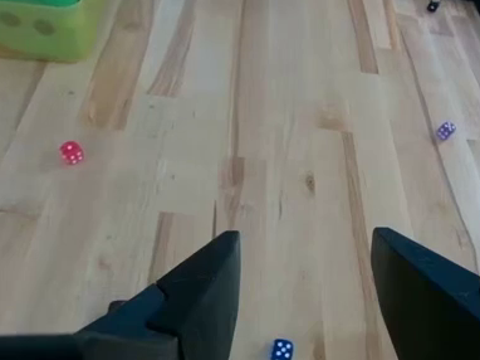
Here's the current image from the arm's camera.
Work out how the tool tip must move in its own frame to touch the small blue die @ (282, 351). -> 0.6 centimetres left / 14.7 centimetres down / 12.2 centimetres forward
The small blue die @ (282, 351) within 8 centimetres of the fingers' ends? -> nope
